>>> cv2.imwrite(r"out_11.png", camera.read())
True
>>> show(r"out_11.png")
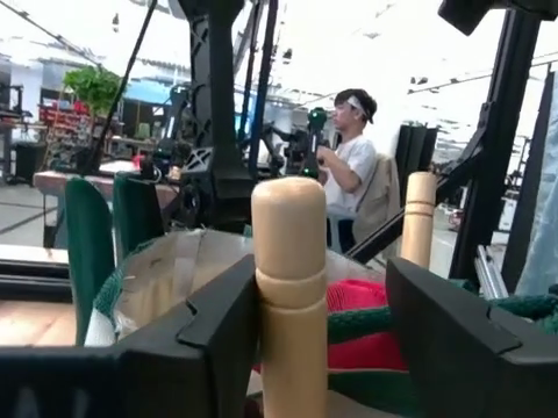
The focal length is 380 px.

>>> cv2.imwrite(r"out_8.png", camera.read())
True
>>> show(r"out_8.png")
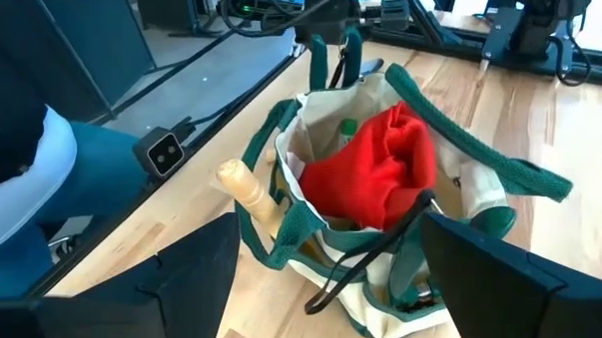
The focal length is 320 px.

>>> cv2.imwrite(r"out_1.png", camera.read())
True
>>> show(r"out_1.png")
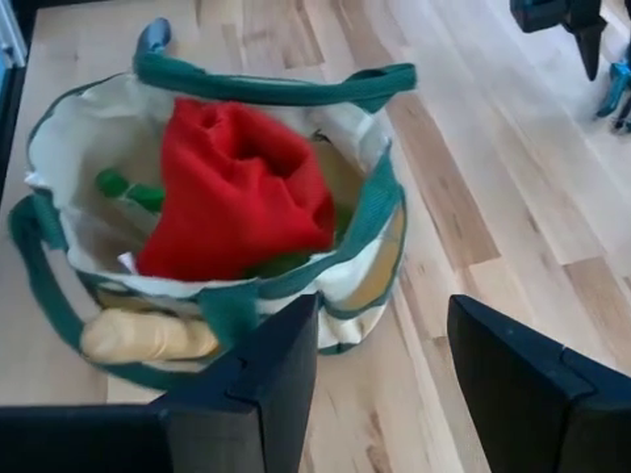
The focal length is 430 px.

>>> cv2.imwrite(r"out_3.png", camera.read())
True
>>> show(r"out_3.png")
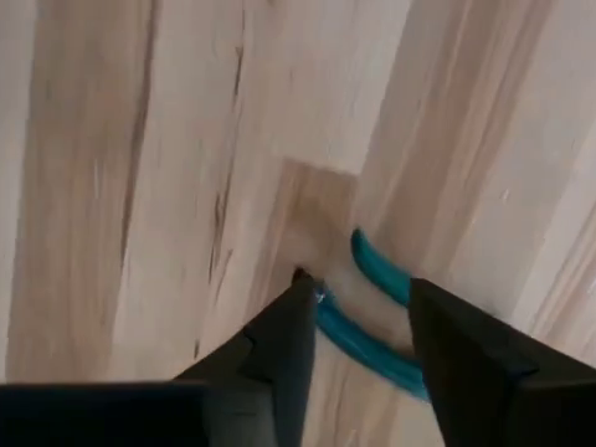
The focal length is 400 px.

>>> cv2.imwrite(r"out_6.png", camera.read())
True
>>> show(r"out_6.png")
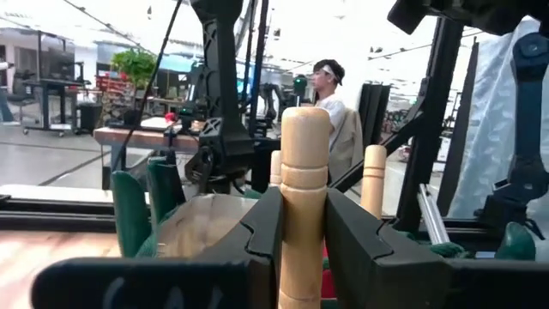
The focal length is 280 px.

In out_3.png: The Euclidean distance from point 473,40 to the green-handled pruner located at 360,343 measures 13 cm.
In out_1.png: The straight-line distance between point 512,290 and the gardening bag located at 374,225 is 19 cm.
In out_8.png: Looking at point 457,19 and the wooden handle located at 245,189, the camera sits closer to the wooden handle located at 245,189.
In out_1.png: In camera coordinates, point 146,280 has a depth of 19 cm.
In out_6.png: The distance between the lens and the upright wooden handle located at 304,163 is 9 cm.
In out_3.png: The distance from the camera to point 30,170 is 17 cm.
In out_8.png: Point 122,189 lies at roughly 79 cm from the camera.
